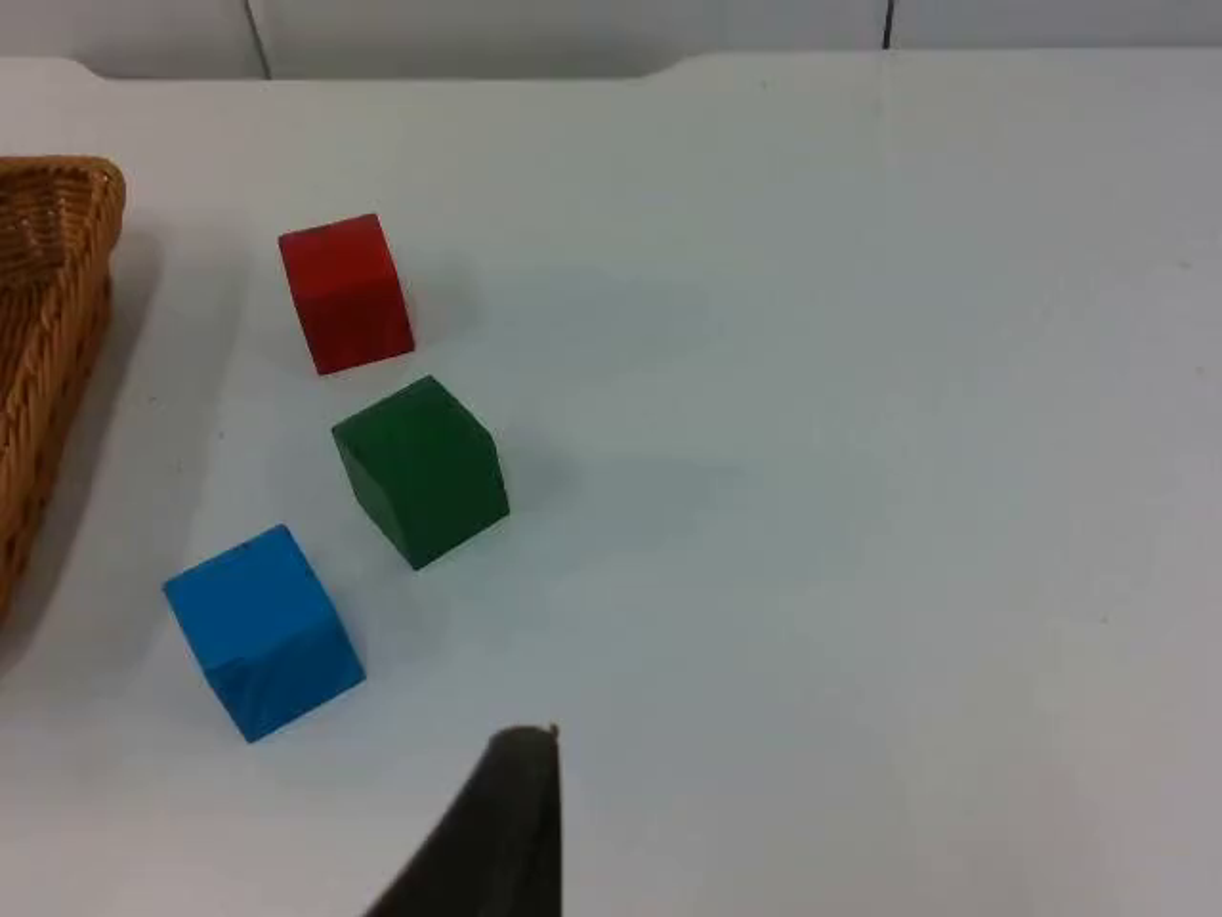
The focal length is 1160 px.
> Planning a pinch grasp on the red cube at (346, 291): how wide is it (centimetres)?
Approximately 4.7 centimetres
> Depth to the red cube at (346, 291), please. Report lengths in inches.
Approximately 21.1 inches
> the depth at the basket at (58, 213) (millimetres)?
Approximately 592 millimetres
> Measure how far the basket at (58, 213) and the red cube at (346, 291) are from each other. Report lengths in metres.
Approximately 0.173 metres
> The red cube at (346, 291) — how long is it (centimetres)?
Approximately 6.9 centimetres
